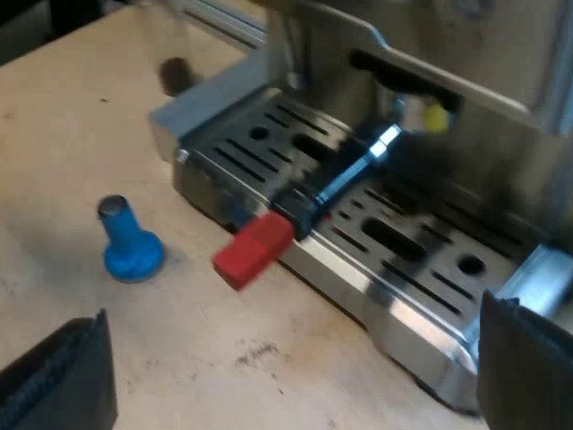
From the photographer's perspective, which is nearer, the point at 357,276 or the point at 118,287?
the point at 357,276

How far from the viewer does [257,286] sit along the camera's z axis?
0.478m

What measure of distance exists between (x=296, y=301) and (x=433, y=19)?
26.3 centimetres

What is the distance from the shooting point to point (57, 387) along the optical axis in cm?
7.9

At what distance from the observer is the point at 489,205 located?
1.436ft

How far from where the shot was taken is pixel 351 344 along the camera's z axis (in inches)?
17.11

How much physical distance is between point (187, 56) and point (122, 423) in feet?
1.403

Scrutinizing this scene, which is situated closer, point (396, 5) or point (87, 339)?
point (87, 339)

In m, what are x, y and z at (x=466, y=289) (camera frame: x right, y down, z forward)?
(0.118, 0.049, 0.385)

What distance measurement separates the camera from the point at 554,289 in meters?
0.386

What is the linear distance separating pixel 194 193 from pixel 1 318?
18.7 cm

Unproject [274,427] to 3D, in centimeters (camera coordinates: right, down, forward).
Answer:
(-0.8, 14.4, 39.7)

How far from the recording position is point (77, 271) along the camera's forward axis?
1.658 ft

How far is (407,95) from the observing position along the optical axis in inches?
12.43

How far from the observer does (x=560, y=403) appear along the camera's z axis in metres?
0.080

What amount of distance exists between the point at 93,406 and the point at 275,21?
47.1 centimetres

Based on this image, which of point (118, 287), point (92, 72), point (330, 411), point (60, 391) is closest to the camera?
point (60, 391)

